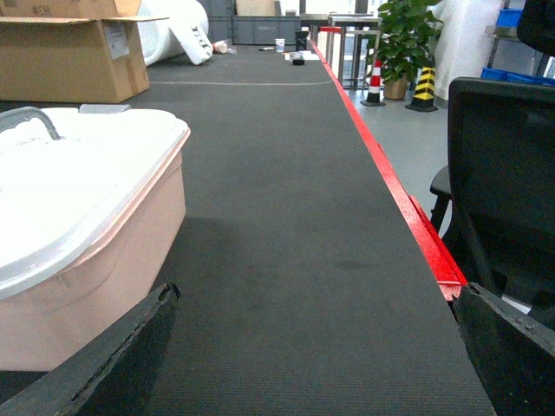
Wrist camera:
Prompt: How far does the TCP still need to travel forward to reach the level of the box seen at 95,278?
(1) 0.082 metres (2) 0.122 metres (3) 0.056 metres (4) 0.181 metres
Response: 2

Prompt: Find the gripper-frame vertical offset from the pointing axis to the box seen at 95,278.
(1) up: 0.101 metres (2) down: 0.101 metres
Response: 2

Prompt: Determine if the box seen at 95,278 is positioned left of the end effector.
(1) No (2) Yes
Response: 2

